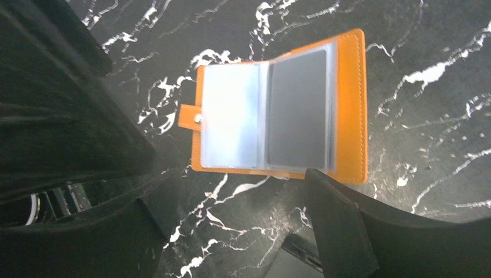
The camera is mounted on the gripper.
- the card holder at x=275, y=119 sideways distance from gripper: Right by 2.7 centimetres
